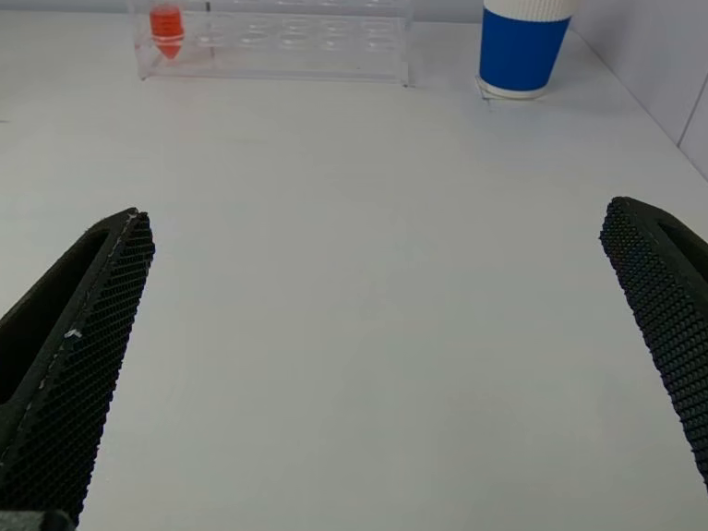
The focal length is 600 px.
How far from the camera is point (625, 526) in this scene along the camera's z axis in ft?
0.744

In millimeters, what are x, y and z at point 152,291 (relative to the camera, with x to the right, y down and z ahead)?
(-105, 13, 311)

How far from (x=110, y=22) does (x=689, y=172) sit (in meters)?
0.567

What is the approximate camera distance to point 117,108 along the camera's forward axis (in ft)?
1.542

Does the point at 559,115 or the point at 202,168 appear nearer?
the point at 202,168

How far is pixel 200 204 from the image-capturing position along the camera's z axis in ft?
1.220

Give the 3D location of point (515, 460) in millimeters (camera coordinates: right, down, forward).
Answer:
(65, 78, 246)

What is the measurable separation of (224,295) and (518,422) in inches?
6.10

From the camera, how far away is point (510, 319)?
308 millimetres

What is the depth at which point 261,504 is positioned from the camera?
226mm

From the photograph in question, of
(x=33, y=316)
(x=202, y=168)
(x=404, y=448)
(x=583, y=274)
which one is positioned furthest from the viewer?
(x=202, y=168)

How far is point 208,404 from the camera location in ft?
0.850

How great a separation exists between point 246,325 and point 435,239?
0.412ft

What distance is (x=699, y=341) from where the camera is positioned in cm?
9.4

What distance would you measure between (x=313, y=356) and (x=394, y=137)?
0.732 feet

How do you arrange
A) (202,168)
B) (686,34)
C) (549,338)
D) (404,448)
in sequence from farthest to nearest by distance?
(686,34)
(202,168)
(549,338)
(404,448)

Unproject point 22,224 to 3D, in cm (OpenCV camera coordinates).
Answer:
(-19.8, -2.4, 34.9)

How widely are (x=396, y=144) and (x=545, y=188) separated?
109 millimetres

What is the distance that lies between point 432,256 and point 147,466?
18.6 centimetres

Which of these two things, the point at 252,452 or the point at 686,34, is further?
the point at 686,34

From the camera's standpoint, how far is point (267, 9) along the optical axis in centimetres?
65.5

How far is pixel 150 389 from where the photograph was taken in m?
0.263

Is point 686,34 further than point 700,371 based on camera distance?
Yes
